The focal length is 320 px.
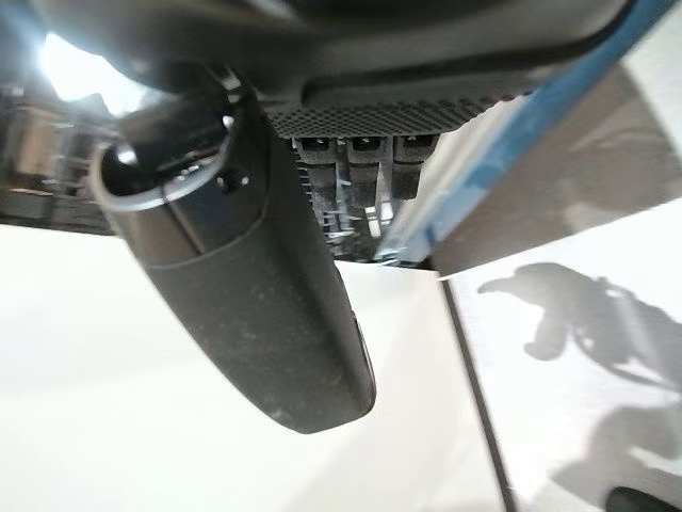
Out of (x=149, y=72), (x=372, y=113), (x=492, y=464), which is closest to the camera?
(x=149, y=72)

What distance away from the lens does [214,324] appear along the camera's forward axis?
6.4cm

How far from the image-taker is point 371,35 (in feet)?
0.163

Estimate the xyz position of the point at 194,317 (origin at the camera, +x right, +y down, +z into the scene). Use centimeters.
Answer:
(-2.8, 1.0, 6.3)

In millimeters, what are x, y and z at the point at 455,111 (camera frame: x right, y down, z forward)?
(26, -35, 72)

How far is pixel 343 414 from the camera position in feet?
0.304

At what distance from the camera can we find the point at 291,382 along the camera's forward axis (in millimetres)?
78

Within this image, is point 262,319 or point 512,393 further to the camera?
point 512,393

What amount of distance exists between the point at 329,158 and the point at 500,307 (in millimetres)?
684

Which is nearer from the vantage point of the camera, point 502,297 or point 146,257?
point 146,257

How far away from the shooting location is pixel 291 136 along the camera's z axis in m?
0.087

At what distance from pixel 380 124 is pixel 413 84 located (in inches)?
0.69

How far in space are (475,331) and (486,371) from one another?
9.1 cm

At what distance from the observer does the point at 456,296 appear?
2.554ft

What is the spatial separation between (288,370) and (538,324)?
72.5 cm

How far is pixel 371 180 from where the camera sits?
175 millimetres

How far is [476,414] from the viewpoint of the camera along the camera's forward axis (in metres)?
0.704

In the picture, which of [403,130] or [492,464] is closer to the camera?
[403,130]

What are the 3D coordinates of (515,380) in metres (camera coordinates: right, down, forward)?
(0.374, 0.242, 0.688)

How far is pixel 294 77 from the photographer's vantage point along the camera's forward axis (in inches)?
2.22

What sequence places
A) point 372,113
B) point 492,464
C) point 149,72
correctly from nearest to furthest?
1. point 149,72
2. point 372,113
3. point 492,464

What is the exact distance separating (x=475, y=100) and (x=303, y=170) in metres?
0.097

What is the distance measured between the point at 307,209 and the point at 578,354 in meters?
0.737
